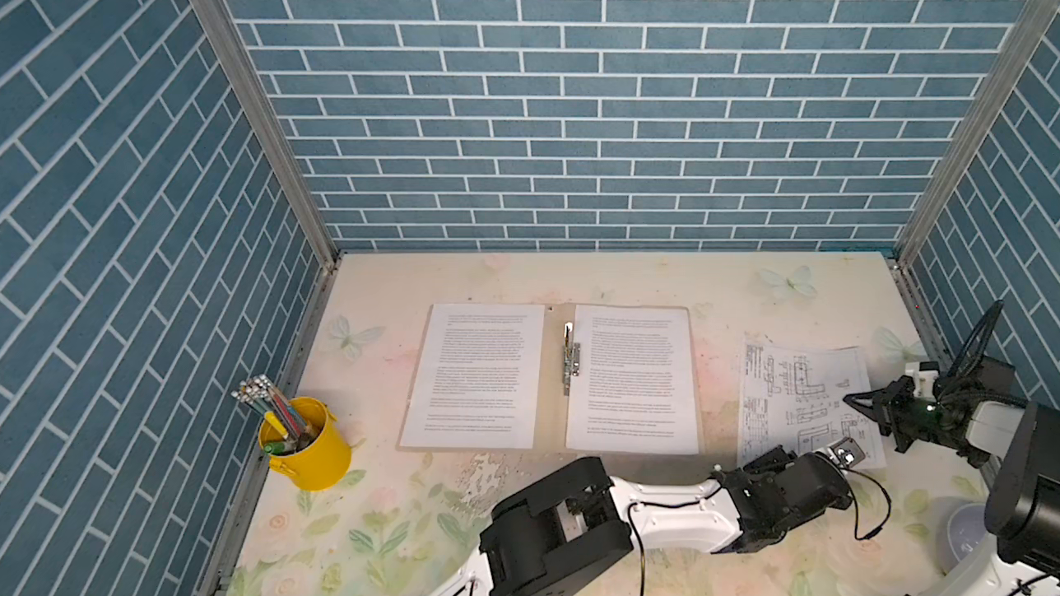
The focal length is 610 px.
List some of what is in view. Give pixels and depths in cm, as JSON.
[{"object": "yellow pen cup", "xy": [303, 440], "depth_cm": 82.8}, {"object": "coloured pens bundle", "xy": [285, 429], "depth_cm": 85.7}]
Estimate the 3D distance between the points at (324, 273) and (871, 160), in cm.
110.6
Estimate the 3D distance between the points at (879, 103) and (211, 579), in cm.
128.5
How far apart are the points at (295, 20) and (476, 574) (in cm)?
84.1
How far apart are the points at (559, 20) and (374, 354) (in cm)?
64.5
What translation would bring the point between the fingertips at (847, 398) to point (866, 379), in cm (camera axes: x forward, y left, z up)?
2.3, -4.1, 2.6
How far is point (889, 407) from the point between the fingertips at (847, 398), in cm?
10.6
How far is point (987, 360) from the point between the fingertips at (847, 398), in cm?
21.4
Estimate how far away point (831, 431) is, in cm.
91.9
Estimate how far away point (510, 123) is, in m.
1.050
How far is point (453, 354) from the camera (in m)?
1.084
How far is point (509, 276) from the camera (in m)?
1.207
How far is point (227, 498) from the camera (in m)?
0.946
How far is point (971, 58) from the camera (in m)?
0.963
